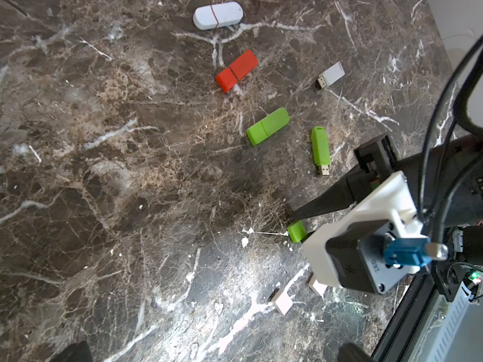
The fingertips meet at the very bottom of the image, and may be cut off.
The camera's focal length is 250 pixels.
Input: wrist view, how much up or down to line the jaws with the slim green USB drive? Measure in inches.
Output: up by 0.8
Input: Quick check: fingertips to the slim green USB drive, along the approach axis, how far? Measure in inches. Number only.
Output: 9.3
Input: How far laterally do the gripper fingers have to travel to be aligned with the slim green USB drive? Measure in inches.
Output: right by 5.1
